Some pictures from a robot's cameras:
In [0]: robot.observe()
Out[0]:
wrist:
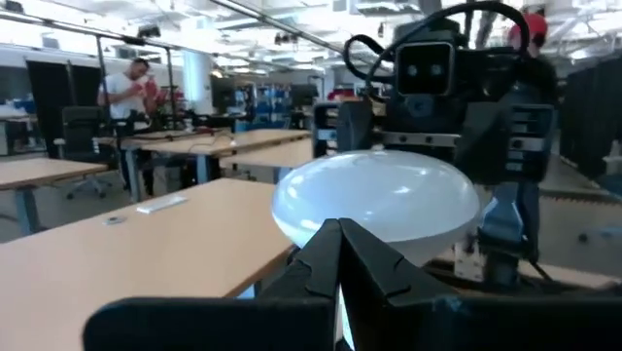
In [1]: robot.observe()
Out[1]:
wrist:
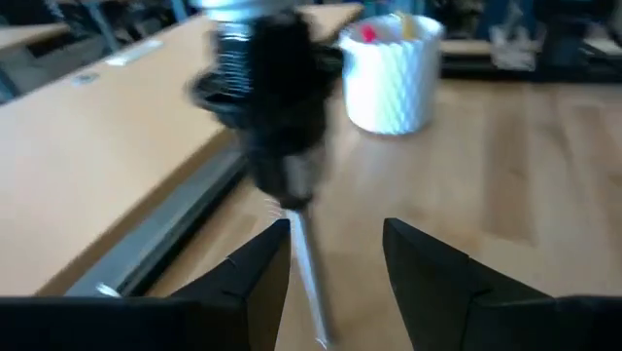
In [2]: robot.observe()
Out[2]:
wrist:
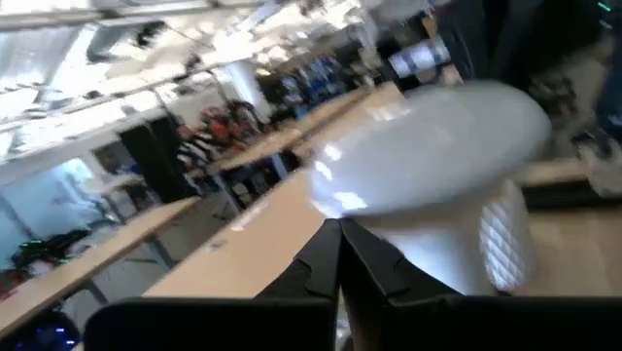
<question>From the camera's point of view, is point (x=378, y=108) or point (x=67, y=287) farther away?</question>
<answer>point (x=378, y=108)</answer>
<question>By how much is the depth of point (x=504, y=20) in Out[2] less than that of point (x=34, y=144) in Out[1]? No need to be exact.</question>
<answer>46 cm</answer>
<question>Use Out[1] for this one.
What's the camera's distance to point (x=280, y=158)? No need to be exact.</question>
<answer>11 cm</answer>
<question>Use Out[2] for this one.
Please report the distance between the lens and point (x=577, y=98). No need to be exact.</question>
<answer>271 cm</answer>
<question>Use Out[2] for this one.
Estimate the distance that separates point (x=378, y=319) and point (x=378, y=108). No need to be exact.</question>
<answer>245 cm</answer>
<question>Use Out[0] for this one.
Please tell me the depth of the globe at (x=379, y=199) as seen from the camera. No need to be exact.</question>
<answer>13 cm</answer>
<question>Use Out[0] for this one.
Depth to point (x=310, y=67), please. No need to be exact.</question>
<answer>575 cm</answer>
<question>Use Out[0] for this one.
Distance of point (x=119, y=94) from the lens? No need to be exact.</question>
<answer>320 cm</answer>
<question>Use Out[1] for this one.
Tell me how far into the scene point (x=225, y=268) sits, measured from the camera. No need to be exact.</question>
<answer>7 cm</answer>
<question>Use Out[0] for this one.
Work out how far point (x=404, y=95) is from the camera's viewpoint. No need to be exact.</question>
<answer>25 cm</answer>
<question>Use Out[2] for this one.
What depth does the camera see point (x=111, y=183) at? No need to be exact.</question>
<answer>448 cm</answer>
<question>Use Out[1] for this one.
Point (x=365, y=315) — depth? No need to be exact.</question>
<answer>25 cm</answer>
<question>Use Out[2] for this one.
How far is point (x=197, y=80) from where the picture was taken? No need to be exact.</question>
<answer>489 cm</answer>
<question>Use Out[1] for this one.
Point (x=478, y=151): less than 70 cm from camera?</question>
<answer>yes</answer>
